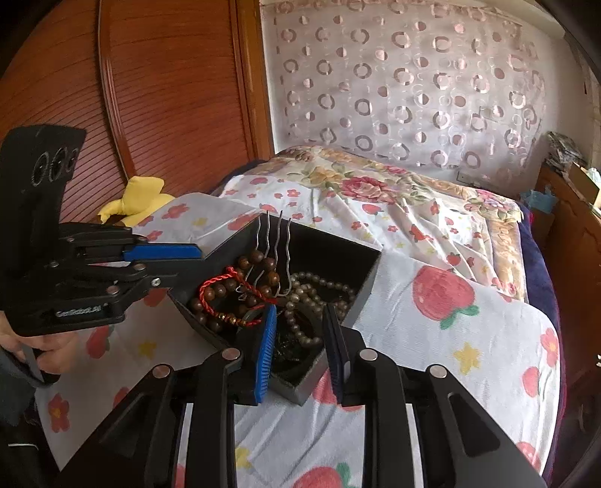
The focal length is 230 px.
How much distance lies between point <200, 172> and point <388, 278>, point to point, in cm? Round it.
101 cm
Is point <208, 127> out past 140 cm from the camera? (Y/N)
N
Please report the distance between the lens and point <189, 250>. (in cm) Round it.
16 cm
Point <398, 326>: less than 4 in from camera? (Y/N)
N
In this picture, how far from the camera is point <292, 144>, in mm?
2094 mm
